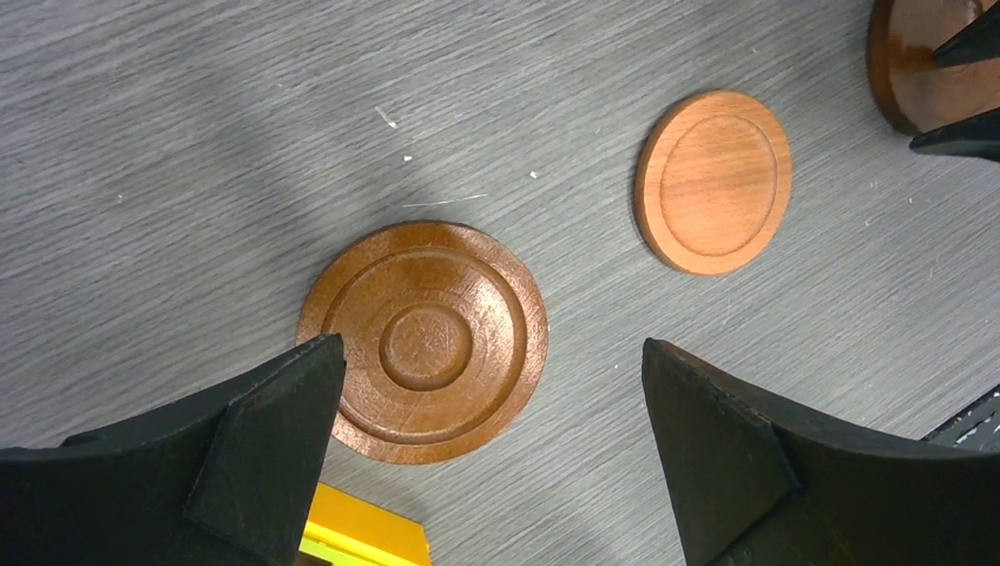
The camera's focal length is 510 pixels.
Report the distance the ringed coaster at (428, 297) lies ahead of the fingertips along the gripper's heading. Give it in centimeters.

5.4

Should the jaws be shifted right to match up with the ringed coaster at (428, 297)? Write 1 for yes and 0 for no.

0

